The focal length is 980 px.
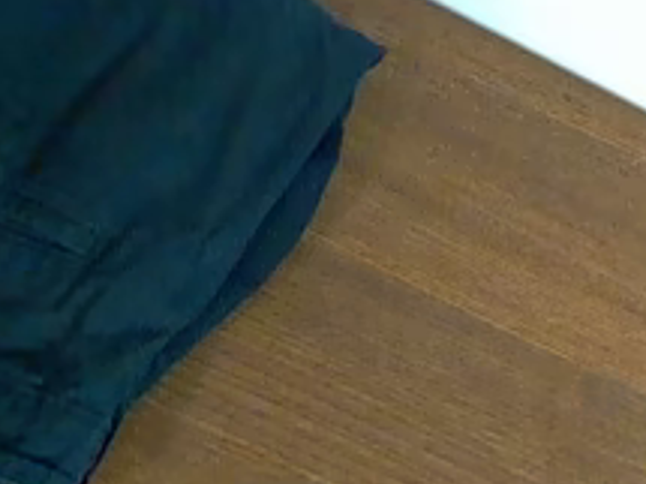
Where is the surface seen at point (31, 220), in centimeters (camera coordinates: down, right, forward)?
(-0.7, -11.0, 39.0)

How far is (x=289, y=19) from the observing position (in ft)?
1.437

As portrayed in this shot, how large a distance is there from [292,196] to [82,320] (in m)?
0.102

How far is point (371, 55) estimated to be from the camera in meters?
0.452

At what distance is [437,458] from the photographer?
435mm

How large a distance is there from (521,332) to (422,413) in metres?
0.065

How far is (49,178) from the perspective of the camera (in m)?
0.396

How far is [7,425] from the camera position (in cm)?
37.4

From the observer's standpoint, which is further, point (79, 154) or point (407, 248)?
point (407, 248)

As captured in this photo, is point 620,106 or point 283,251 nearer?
point 283,251

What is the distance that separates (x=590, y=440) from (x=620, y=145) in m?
0.159

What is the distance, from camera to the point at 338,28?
1.477ft

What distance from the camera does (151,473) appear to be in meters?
0.411

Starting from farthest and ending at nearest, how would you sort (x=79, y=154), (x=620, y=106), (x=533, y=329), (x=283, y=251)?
(x=620, y=106), (x=533, y=329), (x=283, y=251), (x=79, y=154)

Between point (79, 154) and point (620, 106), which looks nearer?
point (79, 154)

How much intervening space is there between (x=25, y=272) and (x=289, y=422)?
0.126 metres

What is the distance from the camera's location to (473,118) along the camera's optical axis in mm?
496

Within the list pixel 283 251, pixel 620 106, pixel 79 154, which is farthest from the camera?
pixel 620 106

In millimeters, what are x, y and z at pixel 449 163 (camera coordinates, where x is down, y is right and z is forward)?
(-38, 64, 485)

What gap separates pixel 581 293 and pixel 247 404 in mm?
174

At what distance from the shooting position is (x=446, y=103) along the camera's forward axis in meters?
0.496

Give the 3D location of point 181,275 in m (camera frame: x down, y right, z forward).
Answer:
(0.014, -0.055, 0.399)

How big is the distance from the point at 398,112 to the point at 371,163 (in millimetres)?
32
